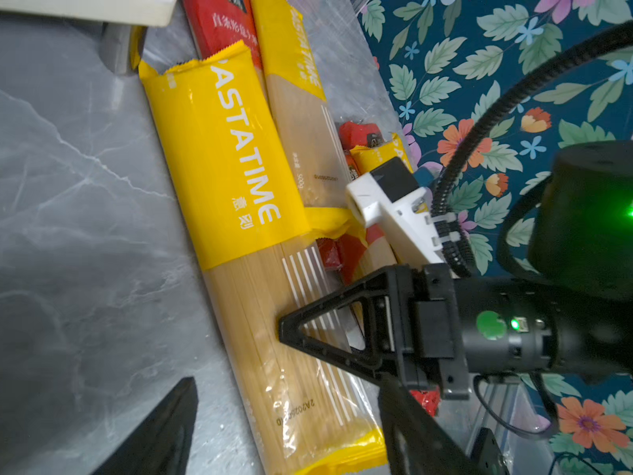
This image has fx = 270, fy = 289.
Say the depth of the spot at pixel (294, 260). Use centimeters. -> 19.0 cm
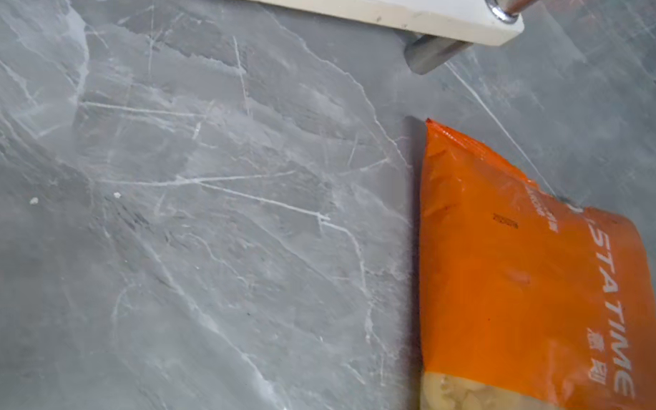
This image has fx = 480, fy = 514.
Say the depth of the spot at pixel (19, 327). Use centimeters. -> 16.9 cm
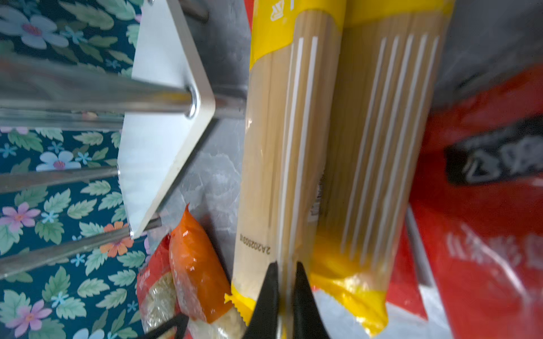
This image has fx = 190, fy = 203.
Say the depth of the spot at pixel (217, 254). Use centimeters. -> 31.9 cm
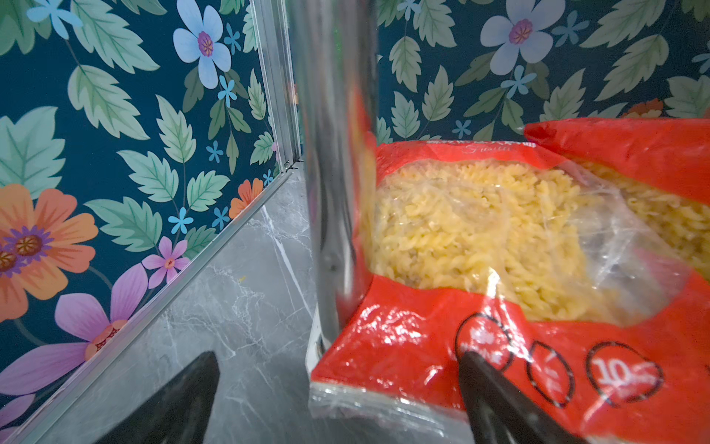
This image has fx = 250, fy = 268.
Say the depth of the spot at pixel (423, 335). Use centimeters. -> 9.0 cm
